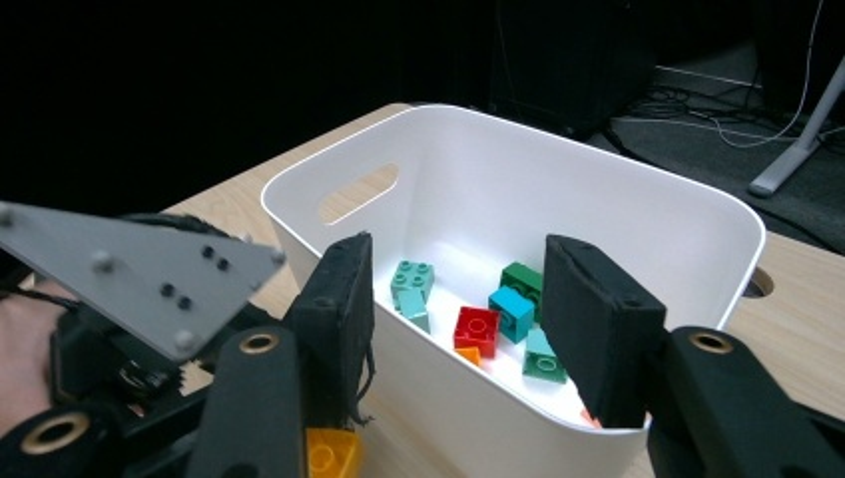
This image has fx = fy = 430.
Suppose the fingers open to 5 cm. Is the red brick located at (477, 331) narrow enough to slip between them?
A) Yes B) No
A
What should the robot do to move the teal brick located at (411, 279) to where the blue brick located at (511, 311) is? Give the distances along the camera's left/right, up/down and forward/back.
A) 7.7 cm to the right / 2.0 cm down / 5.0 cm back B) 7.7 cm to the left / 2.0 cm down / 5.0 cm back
A
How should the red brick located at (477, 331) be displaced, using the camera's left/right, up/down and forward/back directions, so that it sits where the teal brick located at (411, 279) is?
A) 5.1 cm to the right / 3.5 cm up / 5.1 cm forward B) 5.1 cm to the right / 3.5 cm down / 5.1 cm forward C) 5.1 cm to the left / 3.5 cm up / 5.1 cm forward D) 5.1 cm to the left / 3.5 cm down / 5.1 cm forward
C
